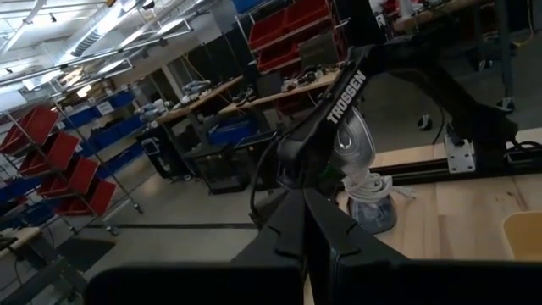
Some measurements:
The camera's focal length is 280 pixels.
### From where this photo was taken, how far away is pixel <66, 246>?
149.8 in

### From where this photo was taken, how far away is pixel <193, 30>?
180.1 in

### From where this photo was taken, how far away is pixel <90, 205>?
130.6 in

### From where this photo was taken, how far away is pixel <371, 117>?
125.2 in

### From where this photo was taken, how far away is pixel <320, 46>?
122.3 in

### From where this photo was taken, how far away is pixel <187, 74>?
191.9 in

